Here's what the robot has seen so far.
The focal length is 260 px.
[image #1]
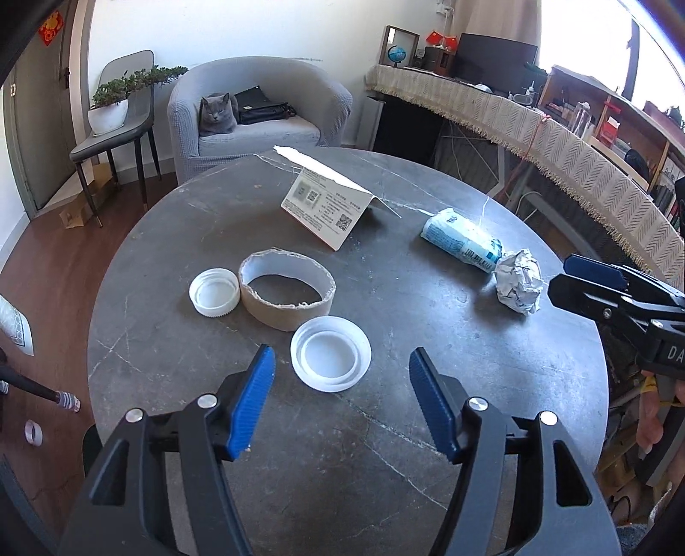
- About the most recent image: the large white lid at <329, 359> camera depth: 13 cm
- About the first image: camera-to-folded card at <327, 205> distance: 19 cm
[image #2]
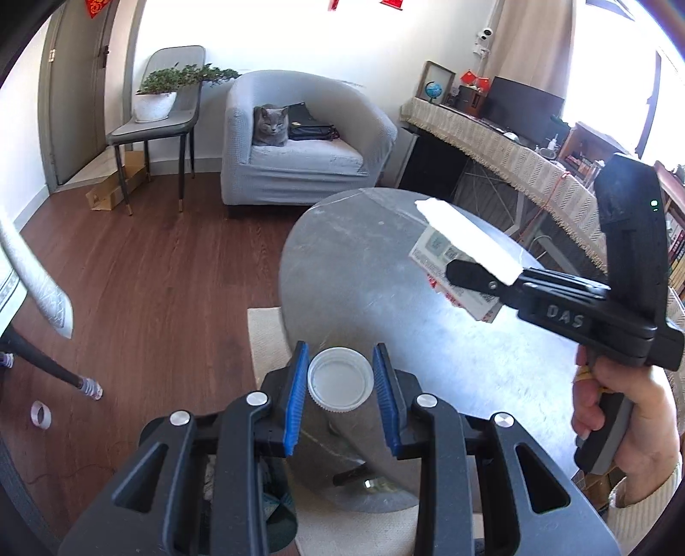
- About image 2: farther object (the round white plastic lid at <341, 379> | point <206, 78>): point <206, 78>
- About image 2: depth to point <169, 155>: 121 cm
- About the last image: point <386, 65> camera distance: 117 cm
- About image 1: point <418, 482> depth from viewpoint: 9 cm
